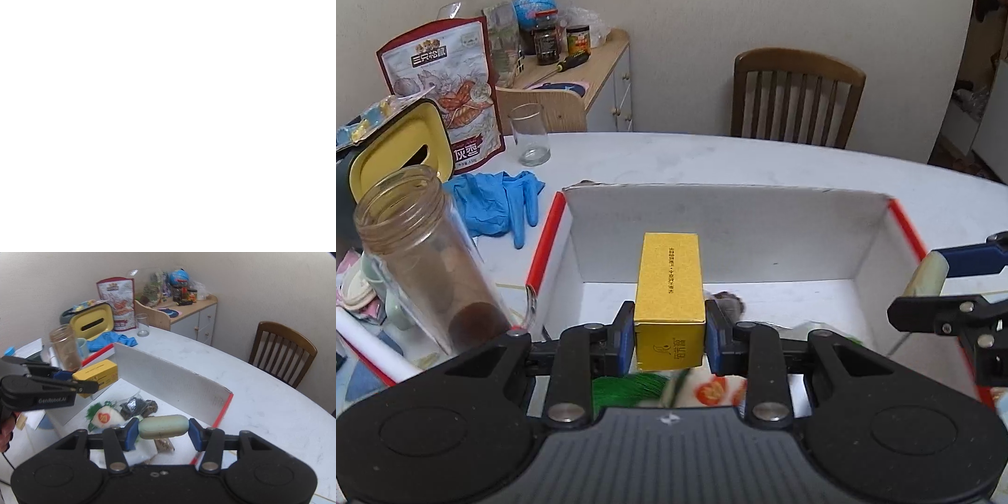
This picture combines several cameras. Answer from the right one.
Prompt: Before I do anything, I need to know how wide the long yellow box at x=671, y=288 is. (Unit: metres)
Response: ~0.028 metres

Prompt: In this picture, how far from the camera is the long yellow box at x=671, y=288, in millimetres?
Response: ~146 millimetres

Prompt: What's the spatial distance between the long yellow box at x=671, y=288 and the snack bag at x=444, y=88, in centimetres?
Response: ~45.3 centimetres

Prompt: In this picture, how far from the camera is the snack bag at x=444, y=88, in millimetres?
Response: ~388 millimetres

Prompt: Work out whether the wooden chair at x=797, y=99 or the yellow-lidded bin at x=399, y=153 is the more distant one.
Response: the wooden chair

